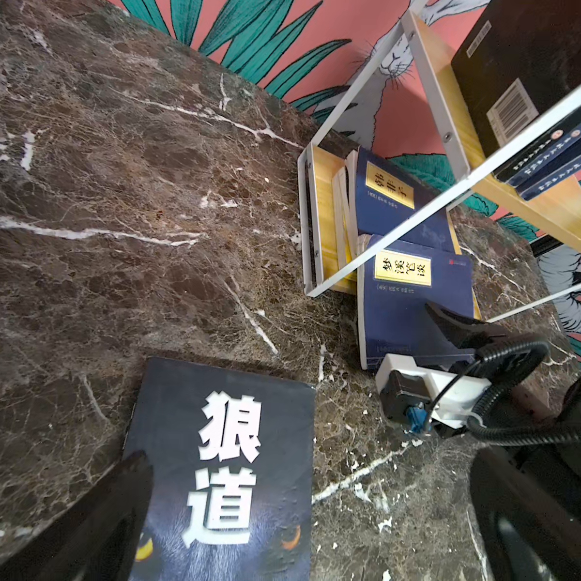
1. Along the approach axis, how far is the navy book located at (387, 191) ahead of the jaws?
Something like 34.4 centimeters.
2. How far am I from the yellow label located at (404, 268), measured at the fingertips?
It's 30.1 centimeters.
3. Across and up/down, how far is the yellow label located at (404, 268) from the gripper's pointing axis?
Shift 11.2 centimeters right and 6.6 centimeters down.
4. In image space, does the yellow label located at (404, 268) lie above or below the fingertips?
In the image, the yellow label located at (404, 268) is above the fingertips.
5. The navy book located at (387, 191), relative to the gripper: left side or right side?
Right, that's it.
